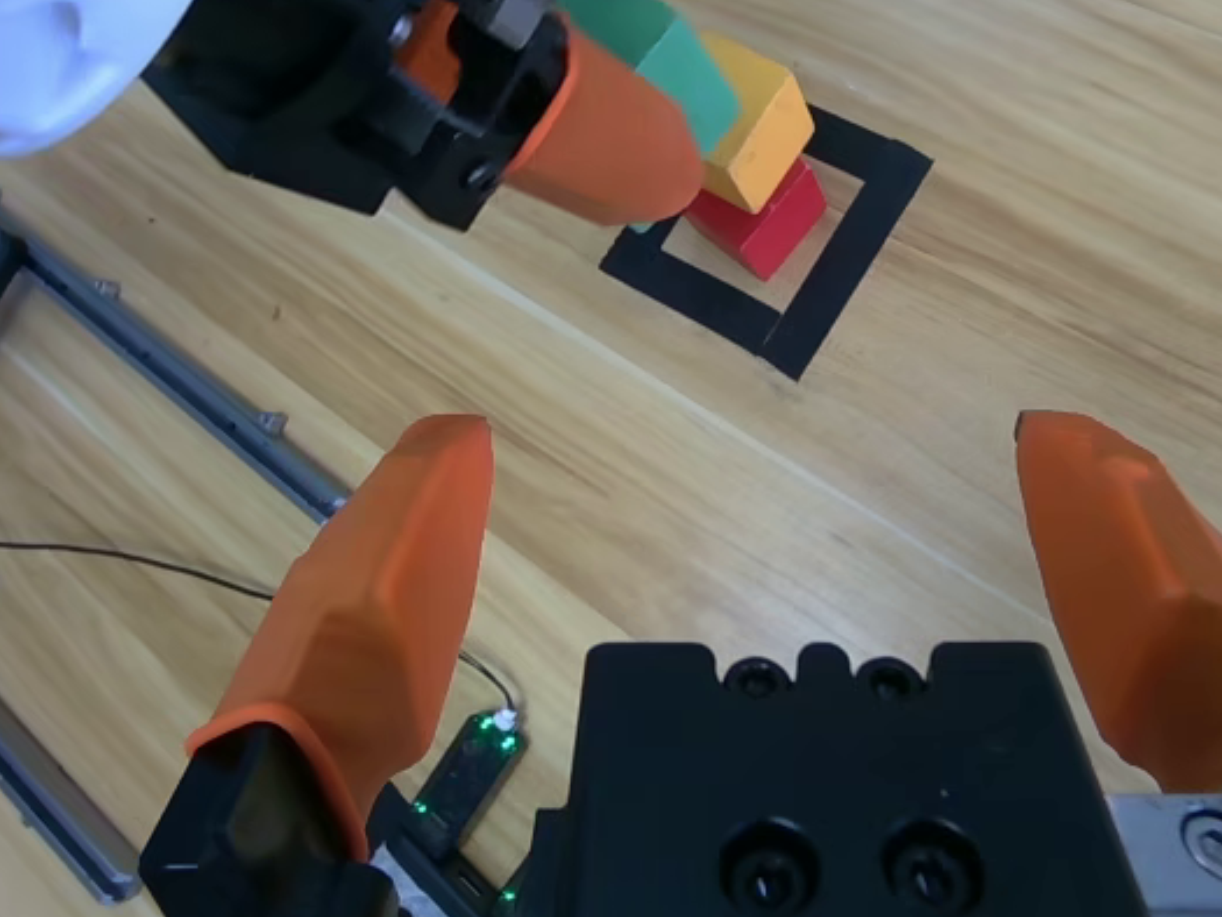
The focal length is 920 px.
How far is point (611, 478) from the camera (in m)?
0.371
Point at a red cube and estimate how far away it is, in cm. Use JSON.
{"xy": [757, 240], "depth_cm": 33.8}
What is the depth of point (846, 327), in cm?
35.5
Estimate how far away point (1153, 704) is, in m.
0.107
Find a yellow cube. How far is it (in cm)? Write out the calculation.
Location: (762, 143)
Edge pixels: (757, 53), (759, 209)
Apparent size = √((759 − 757)² + (209 − 53)²) = 156 px
Physical size ≈ 5.2 cm
Depth = focal length × physical size / apparent size = 920 × 5.2 / 156 = 30.7 cm
